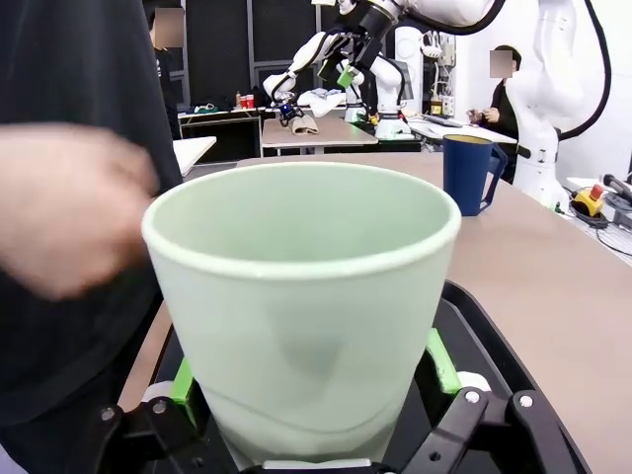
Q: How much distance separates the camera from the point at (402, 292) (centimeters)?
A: 7
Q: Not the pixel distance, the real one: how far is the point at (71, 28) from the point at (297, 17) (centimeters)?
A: 439
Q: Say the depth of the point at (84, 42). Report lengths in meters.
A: 0.24
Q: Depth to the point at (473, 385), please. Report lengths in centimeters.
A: 10
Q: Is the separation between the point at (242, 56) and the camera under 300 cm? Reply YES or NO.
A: NO.
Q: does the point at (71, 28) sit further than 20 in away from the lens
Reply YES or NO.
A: NO.
